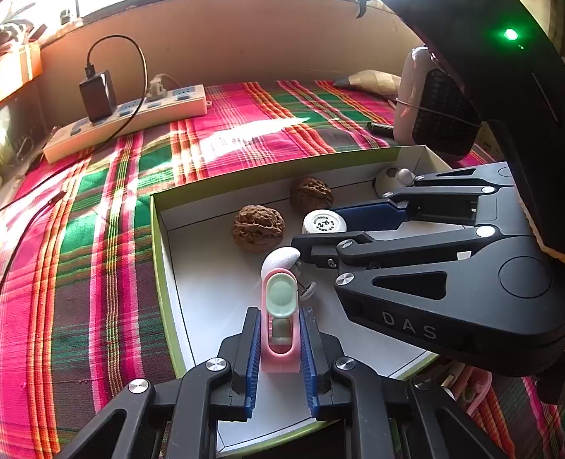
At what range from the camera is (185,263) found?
15.0 cm

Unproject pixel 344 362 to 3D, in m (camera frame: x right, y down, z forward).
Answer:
(0.021, 0.043, 0.074)

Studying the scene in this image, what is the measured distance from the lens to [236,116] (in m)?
0.30

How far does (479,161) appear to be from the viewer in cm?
30.2

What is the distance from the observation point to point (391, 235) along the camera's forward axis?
0.583 ft

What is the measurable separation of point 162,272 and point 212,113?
0.27m

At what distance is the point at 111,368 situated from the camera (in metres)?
0.10

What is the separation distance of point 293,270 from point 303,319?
3.3 cm

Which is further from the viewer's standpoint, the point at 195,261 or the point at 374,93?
the point at 374,93

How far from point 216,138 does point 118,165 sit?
0.11m

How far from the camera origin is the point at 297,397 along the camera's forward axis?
0.342 ft

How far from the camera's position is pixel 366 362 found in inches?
4.59

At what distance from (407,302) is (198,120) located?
0.31 m

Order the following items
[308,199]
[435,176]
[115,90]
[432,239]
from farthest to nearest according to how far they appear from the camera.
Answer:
[115,90], [308,199], [435,176], [432,239]

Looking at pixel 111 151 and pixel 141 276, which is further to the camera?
pixel 111 151

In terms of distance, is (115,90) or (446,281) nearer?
(446,281)

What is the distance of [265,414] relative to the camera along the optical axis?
0.10m

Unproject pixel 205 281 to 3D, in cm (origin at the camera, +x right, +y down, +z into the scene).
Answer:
(-4.5, 3.0, 14.4)

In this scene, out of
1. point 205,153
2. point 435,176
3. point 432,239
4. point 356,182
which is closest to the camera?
point 432,239

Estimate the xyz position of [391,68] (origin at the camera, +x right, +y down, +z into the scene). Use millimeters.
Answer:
(272, -410, 504)

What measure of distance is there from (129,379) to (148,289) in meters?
0.06

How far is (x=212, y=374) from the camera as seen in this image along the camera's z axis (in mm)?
68
